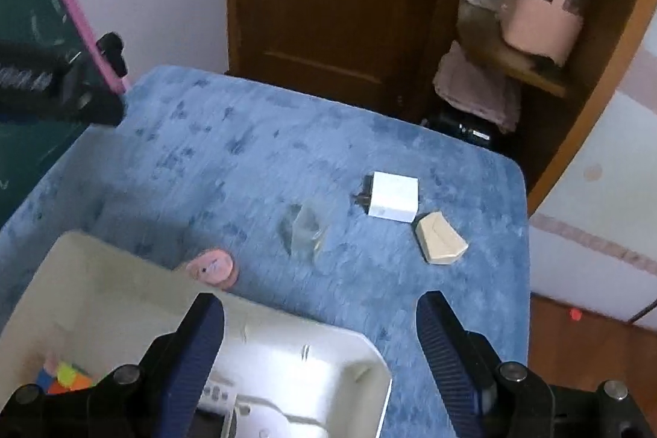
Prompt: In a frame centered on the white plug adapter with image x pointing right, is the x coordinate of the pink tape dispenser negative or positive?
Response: negative

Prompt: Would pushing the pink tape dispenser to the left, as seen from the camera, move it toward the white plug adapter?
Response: no

